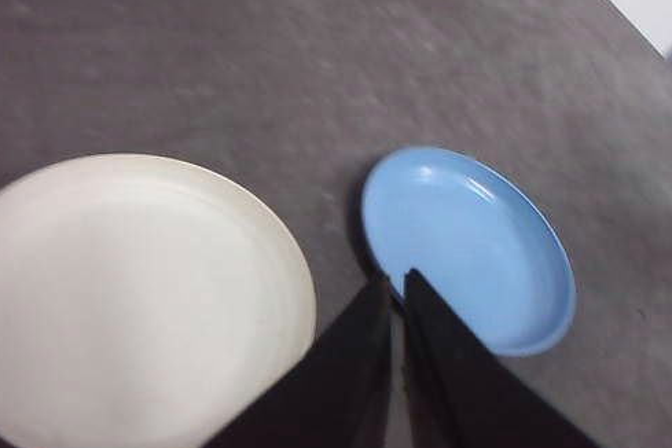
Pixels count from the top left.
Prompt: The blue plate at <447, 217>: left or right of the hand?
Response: right

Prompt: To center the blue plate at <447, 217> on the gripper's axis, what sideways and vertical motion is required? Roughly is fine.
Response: right 2 inches / down 7 inches

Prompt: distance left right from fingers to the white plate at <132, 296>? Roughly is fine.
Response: left 6 inches

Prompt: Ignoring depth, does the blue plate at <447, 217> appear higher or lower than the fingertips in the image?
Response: higher

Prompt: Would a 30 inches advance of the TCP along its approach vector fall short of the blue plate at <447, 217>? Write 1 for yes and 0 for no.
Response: 0

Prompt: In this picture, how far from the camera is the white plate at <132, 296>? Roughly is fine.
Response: 15 inches

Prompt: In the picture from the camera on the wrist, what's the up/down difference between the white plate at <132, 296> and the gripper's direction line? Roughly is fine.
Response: down 6 inches

